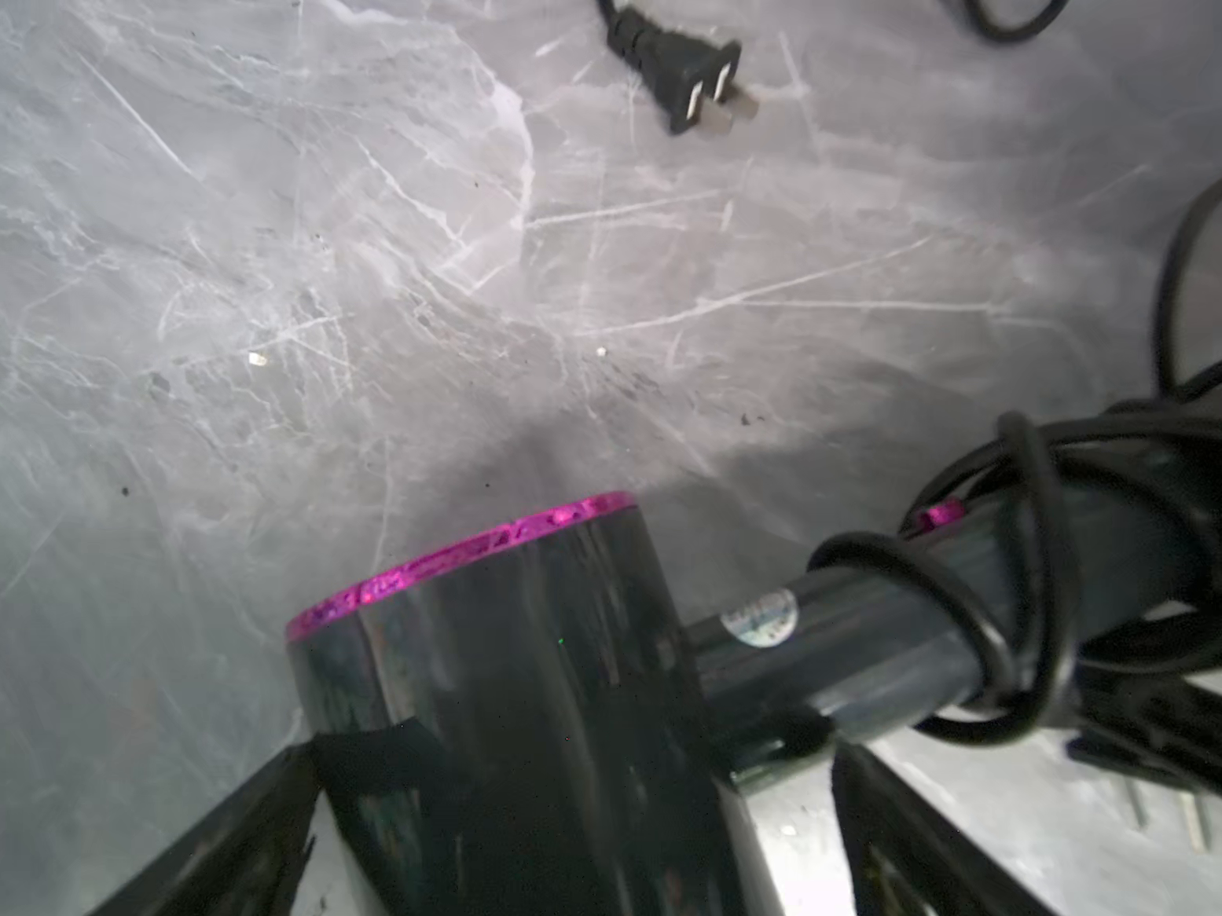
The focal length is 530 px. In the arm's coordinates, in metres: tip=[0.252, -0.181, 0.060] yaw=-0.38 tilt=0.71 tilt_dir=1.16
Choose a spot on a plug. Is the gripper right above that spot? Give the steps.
Plug: at (679, 81)
Spot straight below the gripper: (581, 717)
Error right in the picture ≈ 0.034 m
Error up in the picture ≈ 0.186 m
Picture right, in the arm's axes = (cos(yaw), sin(yaw)) = (cos(-0.38), sin(-0.38)) = (0.929, -0.371)
Picture up, in the arm's axes = (-sin(yaw), cos(yaw)) = (0.371, 0.929)
Move = error right · picture right + error up · picture up = 0.034 · (0.929, -0.371) + 0.186 · (0.371, 0.929) = (0.101, 0.160) m
New position = tip + move = (0.252, -0.181) + (0.101, 0.160) = (0.353, -0.021) m
Length of the move = √(0.101² + 0.160²) = 0.189 m
Lined up (within 0.02 m)? 0.189 ≥ 0.02, so no
